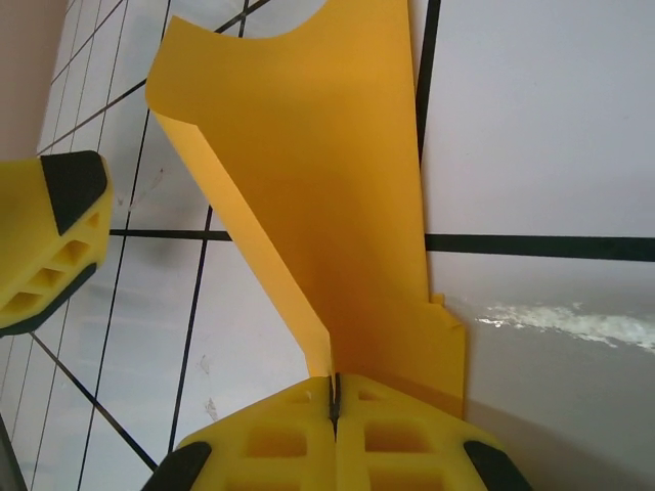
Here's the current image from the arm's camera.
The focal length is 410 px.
| distance from camera to the point at <90, 184> | 13 cm |
| the point at <617, 339> distance from viewpoint | 7 cm |
| camera-to-point at <287, 286> distance | 10 cm |
| the point at <476, 147>–the point at <287, 286> distance | 6 cm |
| the point at <462, 254> camera range | 9 cm |
| the point at <424, 398> distance from lens | 9 cm |
| viewer distance to the point at <476, 147> | 9 cm |
